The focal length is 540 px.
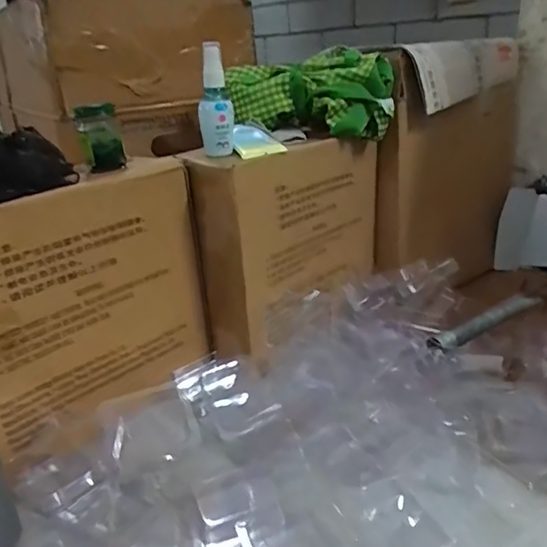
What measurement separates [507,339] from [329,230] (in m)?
0.268

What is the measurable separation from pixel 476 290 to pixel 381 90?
41.8 centimetres

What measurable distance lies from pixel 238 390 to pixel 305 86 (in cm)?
39.0

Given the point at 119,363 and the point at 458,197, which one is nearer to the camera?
the point at 119,363

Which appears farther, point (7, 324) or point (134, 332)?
point (134, 332)

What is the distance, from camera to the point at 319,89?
68.0 centimetres

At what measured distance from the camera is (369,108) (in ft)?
2.237

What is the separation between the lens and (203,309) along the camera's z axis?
665mm

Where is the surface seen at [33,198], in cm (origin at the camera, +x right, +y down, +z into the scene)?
(-21.5, -6.7, 48.1)

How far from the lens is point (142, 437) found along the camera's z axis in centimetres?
55.1

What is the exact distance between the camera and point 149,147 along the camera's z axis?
0.753 m

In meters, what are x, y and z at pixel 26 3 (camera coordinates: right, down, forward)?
(-0.307, -0.334, 0.667)

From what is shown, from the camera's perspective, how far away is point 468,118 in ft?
2.674

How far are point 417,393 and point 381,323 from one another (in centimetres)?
12.3

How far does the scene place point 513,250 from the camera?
957 millimetres

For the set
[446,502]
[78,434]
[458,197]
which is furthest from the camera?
[458,197]

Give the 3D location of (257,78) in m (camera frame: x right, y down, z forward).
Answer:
(-0.022, -0.268, 0.737)

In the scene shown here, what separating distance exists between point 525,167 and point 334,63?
0.466 meters

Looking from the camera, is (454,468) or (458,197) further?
(458,197)

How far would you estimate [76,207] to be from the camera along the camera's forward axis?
51.2cm

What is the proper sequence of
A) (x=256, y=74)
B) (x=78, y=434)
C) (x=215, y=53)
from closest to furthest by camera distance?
(x=78, y=434), (x=215, y=53), (x=256, y=74)

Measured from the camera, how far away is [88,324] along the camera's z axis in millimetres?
551

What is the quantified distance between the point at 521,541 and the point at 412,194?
486 millimetres
